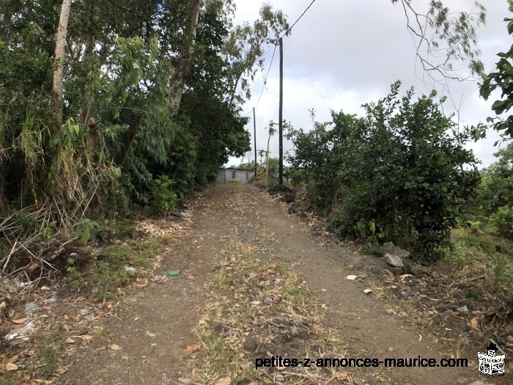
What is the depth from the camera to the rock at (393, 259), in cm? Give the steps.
Edges: (384, 257), (403, 263)
Actual span across the view ≈ 31.5 cm
Span in the image = √((403 - 384)² + (263 - 257)²) = 20 px
Focal length ≈ 320 px
Distance = focal length × actual span / span in the image = 320 × 31.5 / 20 = 504.0 cm
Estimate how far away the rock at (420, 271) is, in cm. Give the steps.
Edges: (410, 268), (430, 273)
Actual span across the view ≈ 30.8 cm
Span in the image = √((430 - 410)² + (273 - 268)²) = 21 px
Distance = focal length × actual span / span in the image = 320 × 30.8 / 21 = 469.3 cm
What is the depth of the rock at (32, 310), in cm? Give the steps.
Edges: (24, 315), (37, 304)
Actual span across the view ≈ 17.0 cm
Span in the image = √((37 - 24)² + (315 - 304)²) = 17 px
Distance = focal length × actual span / span in the image = 320 × 17.0 / 17 = 320.0 cm
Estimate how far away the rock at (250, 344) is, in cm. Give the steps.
Edges: (243, 344), (257, 344)
Actual span across the view ≈ 13.4 cm
Span in the image = 257 - 243 = 14 px
Distance = focal length × actual span / span in the image = 320 × 13.4 / 14 = 306.3 cm
